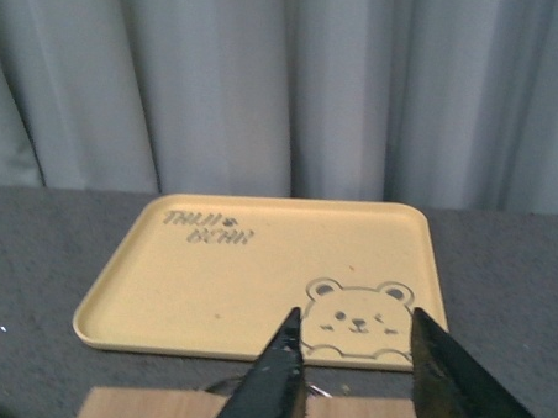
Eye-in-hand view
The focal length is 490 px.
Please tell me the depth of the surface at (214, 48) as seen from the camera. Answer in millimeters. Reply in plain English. The surface at (214, 48) appears at a camera distance of 500 mm.
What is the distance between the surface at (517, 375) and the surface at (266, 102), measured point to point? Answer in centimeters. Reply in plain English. The surface at (266, 102) lies at a distance from the surface at (517, 375) of about 36.0 cm.
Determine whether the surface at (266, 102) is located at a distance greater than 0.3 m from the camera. Yep
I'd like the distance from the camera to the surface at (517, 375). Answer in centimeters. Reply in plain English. Measured from the camera, the surface at (517, 375) is 36.9 cm away.
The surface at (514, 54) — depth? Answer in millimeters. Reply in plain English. The range from the camera to the surface at (514, 54) is 501 mm.
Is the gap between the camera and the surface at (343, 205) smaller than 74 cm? Yep
